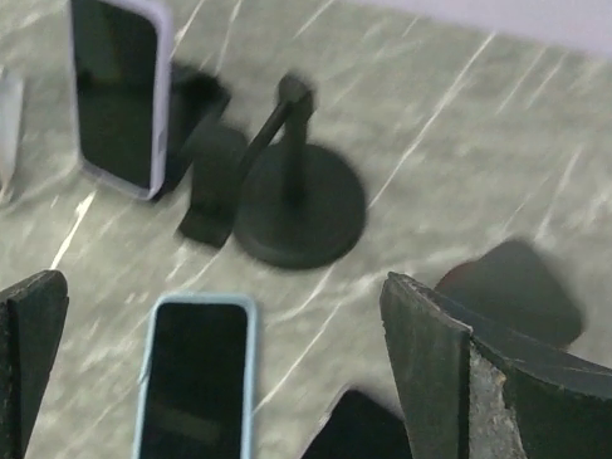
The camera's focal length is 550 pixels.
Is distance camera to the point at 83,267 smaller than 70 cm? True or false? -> true
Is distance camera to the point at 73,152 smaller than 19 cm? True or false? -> false
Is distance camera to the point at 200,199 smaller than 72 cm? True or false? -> true
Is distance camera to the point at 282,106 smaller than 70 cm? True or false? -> true
